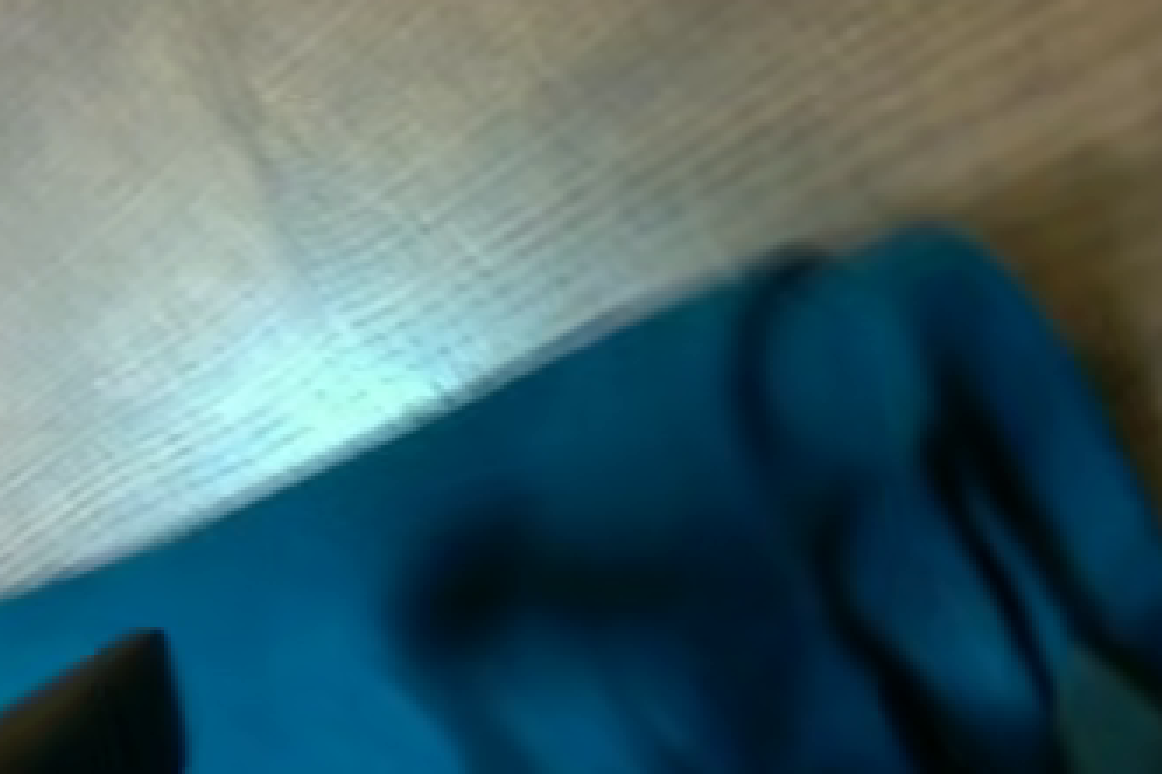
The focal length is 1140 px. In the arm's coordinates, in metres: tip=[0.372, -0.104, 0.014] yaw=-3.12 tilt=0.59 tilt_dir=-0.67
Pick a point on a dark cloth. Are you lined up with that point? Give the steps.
Dark cloth: pixel (635, 649)
Where the gripper would land: (748, 604)
Gap right in the image ~ -0.013 m
Gap up in the image ~ -0.008 m
Image right, in the arm's axes = (cos(yaw), sin(yaw)) = (cos(-3.12), sin(-3.12)) = (-1.000, -0.022)
Image up, in the arm's axes = (-sin(yaw), cos(yaw)) = (0.022, -1.000)
Move = gap right * image right + gap up * image up = -0.013 * (-1.000, -0.022) + (-0.008) * (0.022, -1.000) = (0.013, 0.008) m
Goal = tip + move = (0.372, -0.104) + (0.013, 0.008) = (0.385, -0.096) m
Distance to move = sqrt(0.013**2 + 0.008**2) = 0.015 m
Lined up (within 0.02 m)? 0.015 < 0.02, so yes
